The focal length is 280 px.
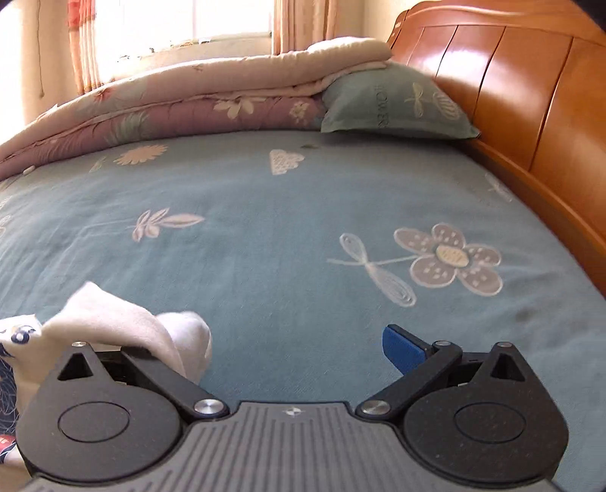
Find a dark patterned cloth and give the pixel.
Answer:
[7, 385]

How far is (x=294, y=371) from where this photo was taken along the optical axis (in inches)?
8.61

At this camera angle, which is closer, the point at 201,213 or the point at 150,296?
the point at 150,296

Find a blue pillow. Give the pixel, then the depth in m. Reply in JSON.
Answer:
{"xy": [394, 101], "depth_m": 0.596}

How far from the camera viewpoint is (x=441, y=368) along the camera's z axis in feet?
0.229

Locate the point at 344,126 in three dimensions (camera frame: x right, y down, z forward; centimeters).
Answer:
(12.3, -32.1, 61.9)

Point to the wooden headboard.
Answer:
[511,94]

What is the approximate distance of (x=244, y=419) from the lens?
53 millimetres

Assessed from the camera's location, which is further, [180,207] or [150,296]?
[180,207]

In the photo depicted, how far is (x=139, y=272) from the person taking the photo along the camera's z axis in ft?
1.000

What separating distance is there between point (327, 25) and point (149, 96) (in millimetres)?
1769

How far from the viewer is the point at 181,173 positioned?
51.4cm

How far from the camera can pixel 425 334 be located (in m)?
0.243

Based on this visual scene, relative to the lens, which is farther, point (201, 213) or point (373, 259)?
point (201, 213)

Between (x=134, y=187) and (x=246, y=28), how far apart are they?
2167mm

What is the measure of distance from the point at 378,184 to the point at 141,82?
74.6cm

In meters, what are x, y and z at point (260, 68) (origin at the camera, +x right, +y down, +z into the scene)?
(-0.095, -0.543, 0.661)

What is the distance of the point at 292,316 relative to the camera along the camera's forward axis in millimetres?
263

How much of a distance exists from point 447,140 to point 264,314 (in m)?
0.773

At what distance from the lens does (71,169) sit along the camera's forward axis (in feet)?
1.995
